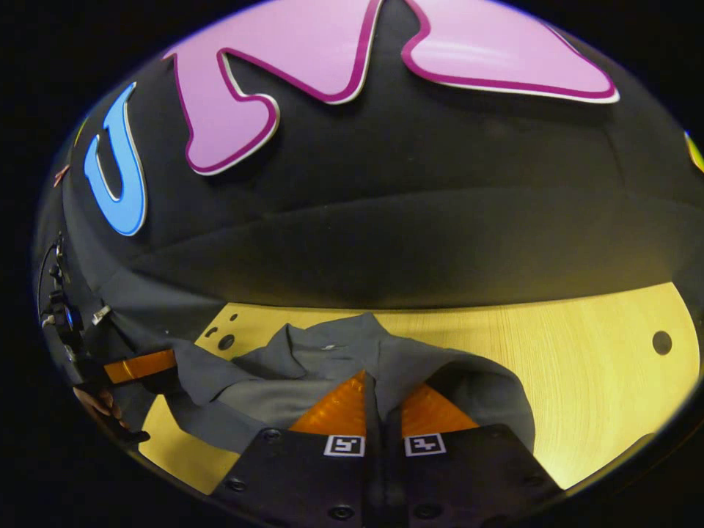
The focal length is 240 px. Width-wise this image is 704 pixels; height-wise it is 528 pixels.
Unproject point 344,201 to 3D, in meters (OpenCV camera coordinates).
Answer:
(-0.008, -0.066, 0.213)

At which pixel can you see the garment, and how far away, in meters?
[320,356], 0.351 meters

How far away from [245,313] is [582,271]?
0.700m

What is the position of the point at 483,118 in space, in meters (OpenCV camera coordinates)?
(0.089, -0.120, 0.118)

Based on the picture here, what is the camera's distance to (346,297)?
381mm

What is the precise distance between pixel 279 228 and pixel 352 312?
0.233 meters

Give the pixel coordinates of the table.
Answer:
[569, 367]

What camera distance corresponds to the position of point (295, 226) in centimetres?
25.3

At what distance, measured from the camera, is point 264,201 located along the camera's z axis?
0.227 metres

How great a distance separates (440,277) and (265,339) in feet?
1.223

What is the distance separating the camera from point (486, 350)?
273mm

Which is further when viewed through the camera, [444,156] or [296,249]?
[296,249]

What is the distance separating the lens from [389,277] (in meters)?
0.305

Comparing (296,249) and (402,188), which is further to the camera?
(296,249)

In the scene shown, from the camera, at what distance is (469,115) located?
0.392 ft

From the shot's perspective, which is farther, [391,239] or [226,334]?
[226,334]

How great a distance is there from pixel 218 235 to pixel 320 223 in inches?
6.45

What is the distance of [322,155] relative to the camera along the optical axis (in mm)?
174

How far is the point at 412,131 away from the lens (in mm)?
143
